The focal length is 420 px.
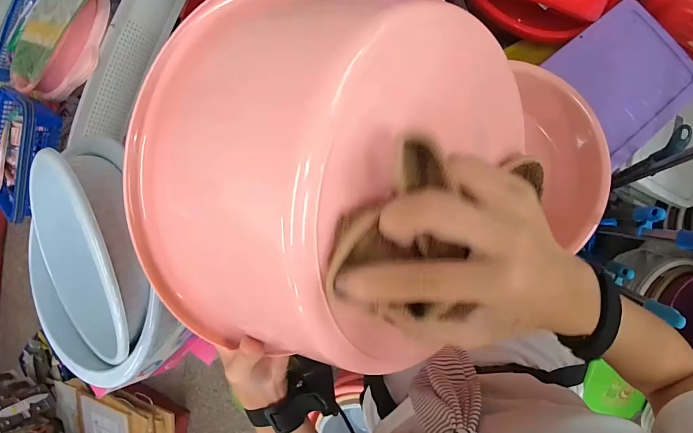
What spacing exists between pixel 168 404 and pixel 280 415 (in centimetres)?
135.2

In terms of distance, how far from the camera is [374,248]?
0.209 metres

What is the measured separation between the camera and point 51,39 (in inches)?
29.28

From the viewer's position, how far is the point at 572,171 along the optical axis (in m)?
0.590

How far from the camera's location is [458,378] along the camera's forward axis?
1.214 feet

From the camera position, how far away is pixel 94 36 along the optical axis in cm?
75.1

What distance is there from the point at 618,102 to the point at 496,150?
634 millimetres

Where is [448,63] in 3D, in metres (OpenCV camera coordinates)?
(0.063, -0.095, 0.247)

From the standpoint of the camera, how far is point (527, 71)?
608 millimetres

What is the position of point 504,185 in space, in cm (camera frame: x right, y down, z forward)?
(8.0, -1.6, 20.3)

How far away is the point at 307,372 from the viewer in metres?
0.394

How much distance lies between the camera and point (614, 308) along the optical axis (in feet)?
0.766

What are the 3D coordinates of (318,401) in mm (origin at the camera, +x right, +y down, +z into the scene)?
(-26, 171, 365)

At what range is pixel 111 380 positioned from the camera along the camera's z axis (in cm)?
55.3
